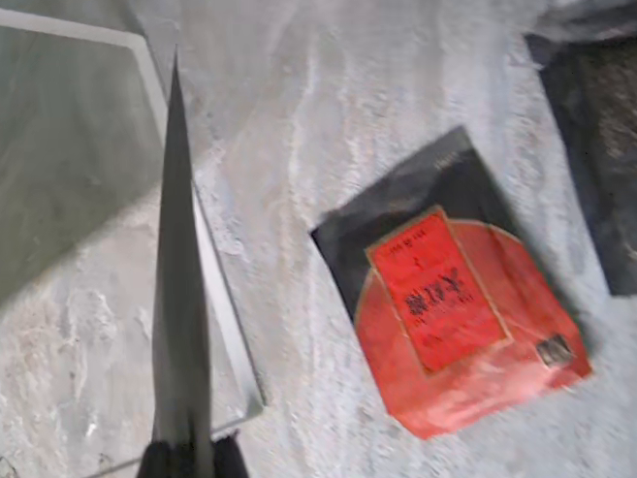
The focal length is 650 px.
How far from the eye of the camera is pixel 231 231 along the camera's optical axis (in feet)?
1.081

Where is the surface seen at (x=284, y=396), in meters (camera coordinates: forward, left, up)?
(0.318, 0.018, -0.064)

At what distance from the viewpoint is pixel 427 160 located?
0.887 ft

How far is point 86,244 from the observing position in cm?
39.0

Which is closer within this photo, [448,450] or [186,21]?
[448,450]

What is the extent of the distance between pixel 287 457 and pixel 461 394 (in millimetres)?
92

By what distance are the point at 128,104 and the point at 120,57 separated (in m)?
0.027

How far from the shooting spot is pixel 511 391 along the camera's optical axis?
260mm

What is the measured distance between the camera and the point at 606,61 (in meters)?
0.233

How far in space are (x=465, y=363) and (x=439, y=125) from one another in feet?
0.270

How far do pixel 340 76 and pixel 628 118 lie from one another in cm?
10.9

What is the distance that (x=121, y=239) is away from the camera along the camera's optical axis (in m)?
0.372

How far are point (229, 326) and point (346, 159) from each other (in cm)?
9.9

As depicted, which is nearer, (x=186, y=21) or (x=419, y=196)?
(x=419, y=196)

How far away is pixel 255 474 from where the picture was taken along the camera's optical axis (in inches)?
12.97

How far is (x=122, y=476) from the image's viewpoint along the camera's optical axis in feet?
1.246

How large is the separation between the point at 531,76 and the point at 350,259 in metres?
0.097

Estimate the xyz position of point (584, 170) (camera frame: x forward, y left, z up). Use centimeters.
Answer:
(24.2, -8.6, 2.4)

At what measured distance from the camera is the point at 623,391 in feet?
0.817

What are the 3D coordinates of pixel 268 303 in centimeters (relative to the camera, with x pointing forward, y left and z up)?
(31.9, 2.6, -2.6)
